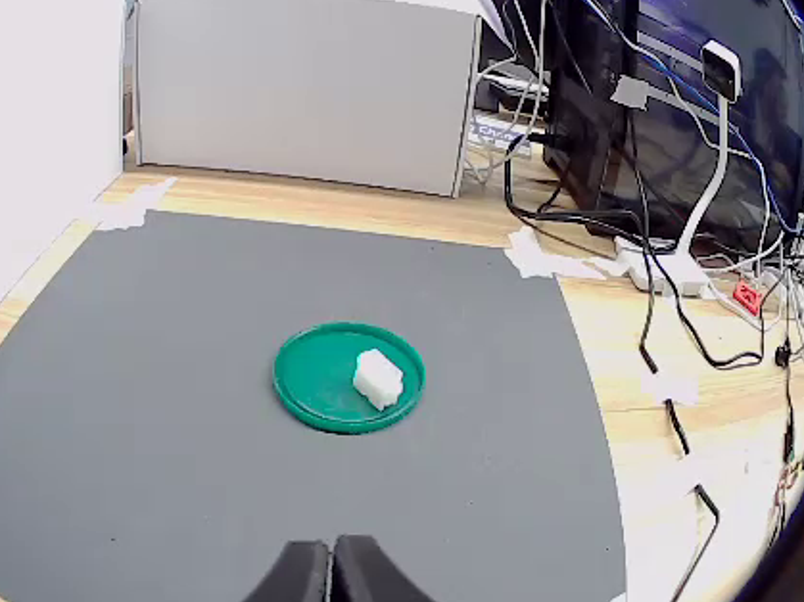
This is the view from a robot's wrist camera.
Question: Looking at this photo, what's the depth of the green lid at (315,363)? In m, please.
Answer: 0.314 metres.

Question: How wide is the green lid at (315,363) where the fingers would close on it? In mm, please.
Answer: 84 millimetres.

